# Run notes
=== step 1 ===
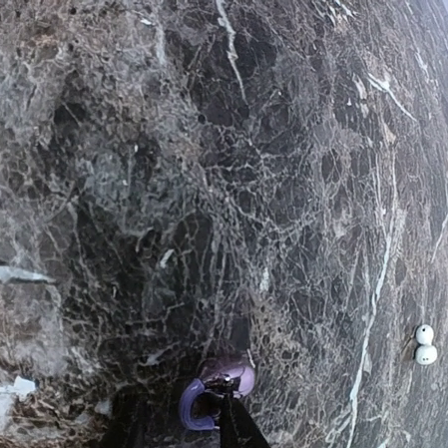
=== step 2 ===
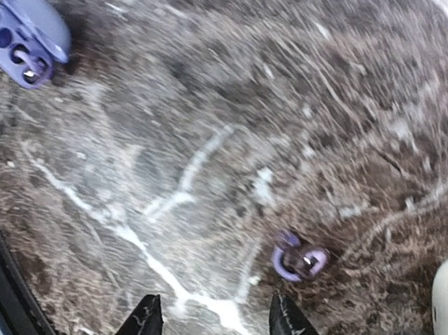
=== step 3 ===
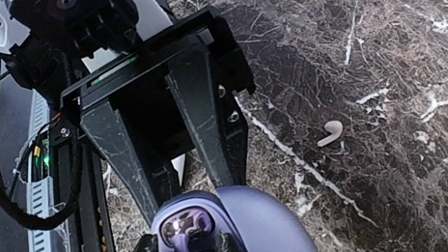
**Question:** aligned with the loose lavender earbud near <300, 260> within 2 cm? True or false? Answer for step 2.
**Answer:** false

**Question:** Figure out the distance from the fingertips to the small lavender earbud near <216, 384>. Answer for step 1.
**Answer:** approximately 1.5 cm

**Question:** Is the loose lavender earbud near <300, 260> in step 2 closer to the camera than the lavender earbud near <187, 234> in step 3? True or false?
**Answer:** false

